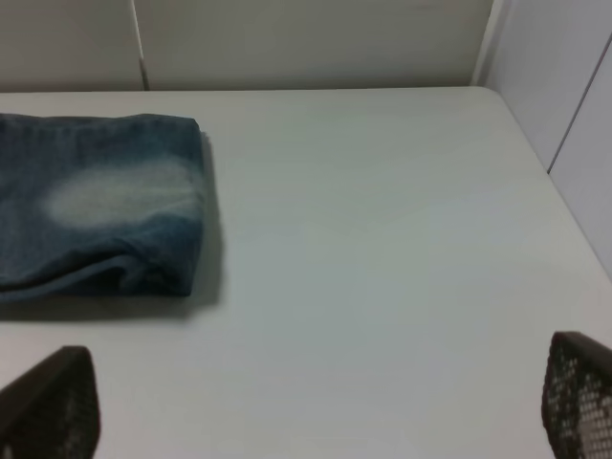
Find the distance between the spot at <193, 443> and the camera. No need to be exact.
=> approximately 38 cm
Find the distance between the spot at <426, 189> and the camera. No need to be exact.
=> approximately 57 cm
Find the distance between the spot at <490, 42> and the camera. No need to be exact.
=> approximately 69 cm
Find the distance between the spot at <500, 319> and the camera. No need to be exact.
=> approximately 46 cm
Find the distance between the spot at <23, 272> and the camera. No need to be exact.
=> approximately 45 cm
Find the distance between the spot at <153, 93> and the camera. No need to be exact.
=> approximately 67 cm
